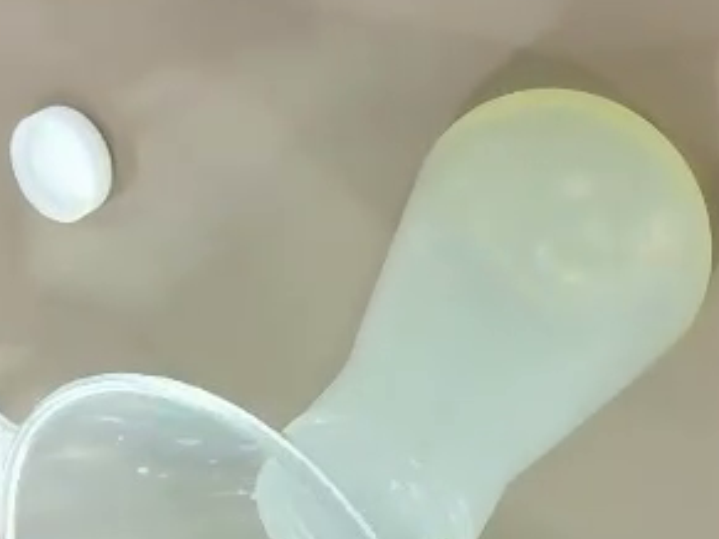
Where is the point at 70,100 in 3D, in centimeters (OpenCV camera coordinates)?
(-13.0, -7.8, 38.6)

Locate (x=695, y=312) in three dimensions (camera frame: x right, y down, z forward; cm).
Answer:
(11.3, 1.3, 28.5)

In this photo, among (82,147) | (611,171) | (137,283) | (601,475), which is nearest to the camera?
(611,171)

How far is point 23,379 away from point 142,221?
0.163 m

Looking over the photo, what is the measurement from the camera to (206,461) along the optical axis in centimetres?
16.2

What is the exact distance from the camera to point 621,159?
26.2 cm

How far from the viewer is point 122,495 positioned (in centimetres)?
16.0

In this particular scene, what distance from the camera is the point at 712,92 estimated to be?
0.875 feet

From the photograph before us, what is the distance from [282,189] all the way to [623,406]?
6.25 inches

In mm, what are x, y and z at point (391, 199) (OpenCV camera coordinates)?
(12, -27, 337)

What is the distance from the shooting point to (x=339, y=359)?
382mm

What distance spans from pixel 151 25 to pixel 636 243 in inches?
8.33

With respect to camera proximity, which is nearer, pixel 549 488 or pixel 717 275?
pixel 717 275

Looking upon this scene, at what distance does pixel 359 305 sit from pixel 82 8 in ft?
0.572

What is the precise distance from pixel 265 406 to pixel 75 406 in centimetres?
27.5

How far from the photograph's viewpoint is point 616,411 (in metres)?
0.330

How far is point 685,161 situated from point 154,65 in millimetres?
213

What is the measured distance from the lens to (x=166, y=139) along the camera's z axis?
37.2 centimetres

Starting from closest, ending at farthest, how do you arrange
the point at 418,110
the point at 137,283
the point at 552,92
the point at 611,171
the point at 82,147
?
1. the point at 611,171
2. the point at 552,92
3. the point at 418,110
4. the point at 82,147
5. the point at 137,283

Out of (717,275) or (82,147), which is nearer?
(717,275)

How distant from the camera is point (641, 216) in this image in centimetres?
25.8

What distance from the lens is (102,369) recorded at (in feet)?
1.504

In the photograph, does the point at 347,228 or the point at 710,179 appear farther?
the point at 347,228
